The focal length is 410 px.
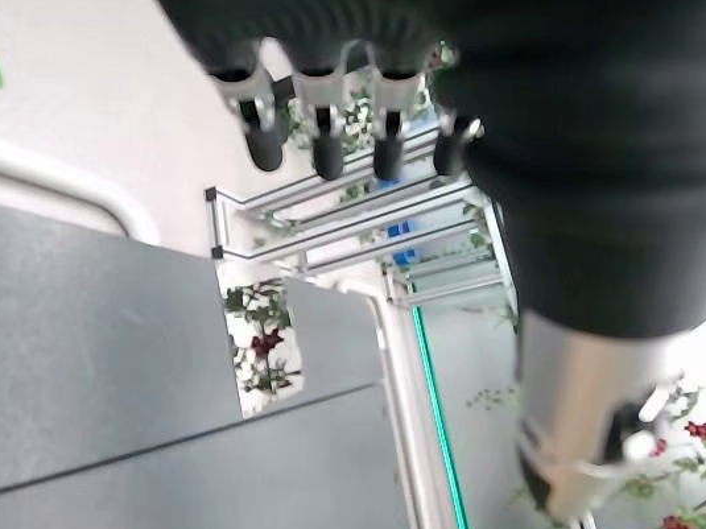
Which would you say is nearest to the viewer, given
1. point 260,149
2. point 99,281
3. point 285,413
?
point 260,149

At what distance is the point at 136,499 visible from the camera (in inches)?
9.27

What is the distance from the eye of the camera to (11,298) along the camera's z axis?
8.50 inches

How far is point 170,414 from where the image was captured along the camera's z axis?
27.5 centimetres

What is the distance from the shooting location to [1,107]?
766mm

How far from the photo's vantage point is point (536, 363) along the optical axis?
0.075m

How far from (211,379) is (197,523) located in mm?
97

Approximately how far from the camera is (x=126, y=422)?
9.66 inches

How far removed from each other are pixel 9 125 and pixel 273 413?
0.734m

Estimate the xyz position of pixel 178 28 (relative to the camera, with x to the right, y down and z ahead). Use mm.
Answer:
(-33, -44, 87)

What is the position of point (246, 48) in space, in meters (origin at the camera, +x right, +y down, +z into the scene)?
(-0.021, -0.044, 0.092)

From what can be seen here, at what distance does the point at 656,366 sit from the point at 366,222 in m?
1.114

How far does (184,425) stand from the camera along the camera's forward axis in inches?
11.06

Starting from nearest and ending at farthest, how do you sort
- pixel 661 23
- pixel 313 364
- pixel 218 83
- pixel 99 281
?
pixel 661 23
pixel 218 83
pixel 99 281
pixel 313 364

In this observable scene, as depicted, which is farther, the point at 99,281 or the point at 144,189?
the point at 144,189

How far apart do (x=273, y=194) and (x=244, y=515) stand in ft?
3.556

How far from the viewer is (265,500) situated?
0.329m

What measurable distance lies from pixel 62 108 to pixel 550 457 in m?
1.047

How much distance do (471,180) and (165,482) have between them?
27.3 centimetres

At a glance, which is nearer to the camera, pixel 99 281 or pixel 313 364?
pixel 99 281

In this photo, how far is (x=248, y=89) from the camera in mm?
121

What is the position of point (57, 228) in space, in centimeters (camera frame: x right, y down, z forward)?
(-16.6, -1.9, 25.1)

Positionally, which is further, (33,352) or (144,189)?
(144,189)
